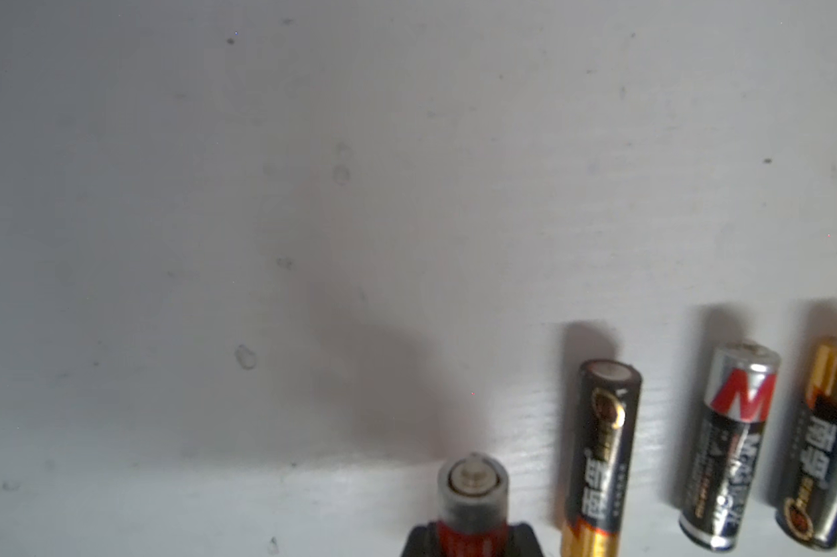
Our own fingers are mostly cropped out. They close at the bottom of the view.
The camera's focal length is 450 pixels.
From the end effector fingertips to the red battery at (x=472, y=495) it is 0.9 inches.
